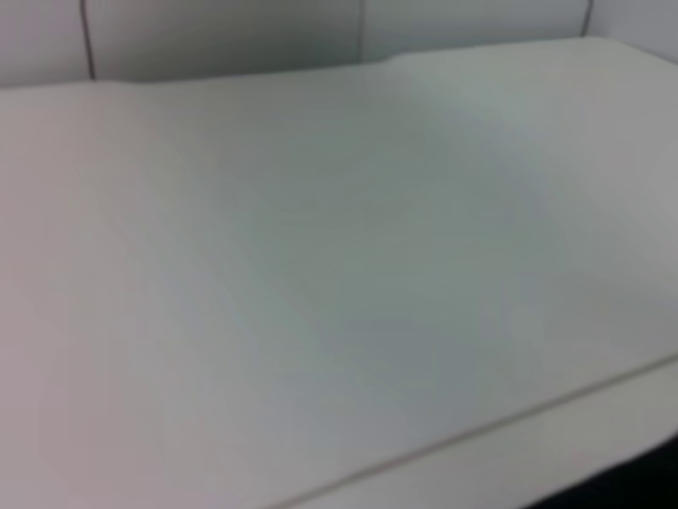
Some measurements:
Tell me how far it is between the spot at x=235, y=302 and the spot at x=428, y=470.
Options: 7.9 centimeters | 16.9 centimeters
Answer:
16.9 centimeters
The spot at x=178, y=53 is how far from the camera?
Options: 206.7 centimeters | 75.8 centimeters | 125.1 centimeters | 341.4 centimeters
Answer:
75.8 centimeters
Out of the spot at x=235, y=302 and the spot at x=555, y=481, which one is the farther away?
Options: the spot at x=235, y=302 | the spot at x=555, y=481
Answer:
the spot at x=235, y=302
